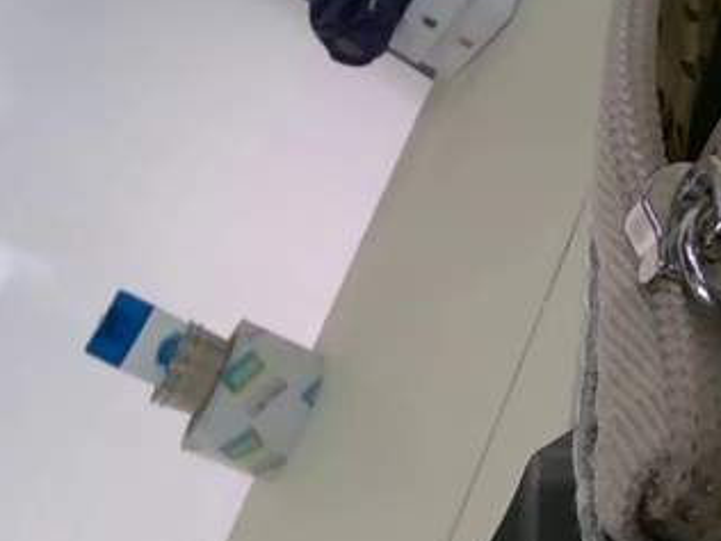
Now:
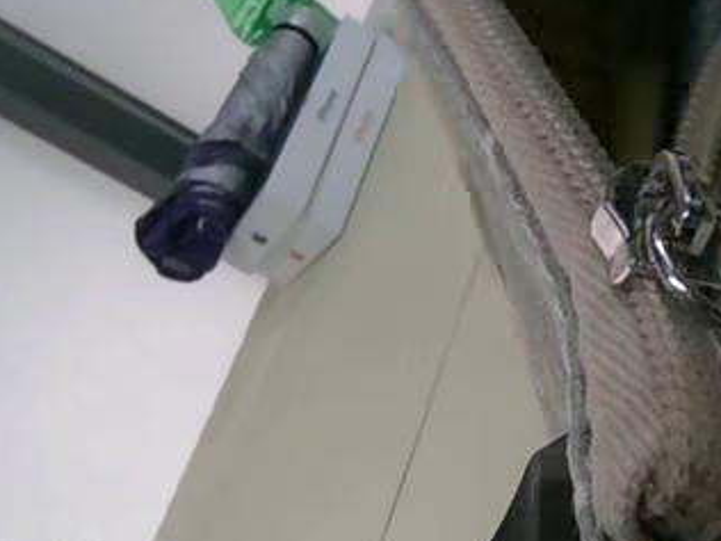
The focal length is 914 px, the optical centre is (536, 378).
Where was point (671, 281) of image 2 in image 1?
moved
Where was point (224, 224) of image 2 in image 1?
[395, 6]
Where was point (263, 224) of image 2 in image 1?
[433, 8]
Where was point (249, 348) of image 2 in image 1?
[415, 142]
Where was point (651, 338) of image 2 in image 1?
moved
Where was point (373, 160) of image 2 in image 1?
out of view
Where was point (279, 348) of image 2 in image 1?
[445, 136]
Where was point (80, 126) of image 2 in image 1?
out of view
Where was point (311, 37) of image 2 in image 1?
out of view
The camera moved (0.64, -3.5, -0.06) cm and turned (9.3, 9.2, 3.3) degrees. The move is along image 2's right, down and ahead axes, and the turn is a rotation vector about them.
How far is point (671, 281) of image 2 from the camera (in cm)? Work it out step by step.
In image 1: it moved, so can't triangulate
Estimated depth ≈ 6.5 cm
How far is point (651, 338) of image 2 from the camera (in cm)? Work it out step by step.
In image 1: it moved, so can't triangulate
Estimated depth ≈ 6.5 cm
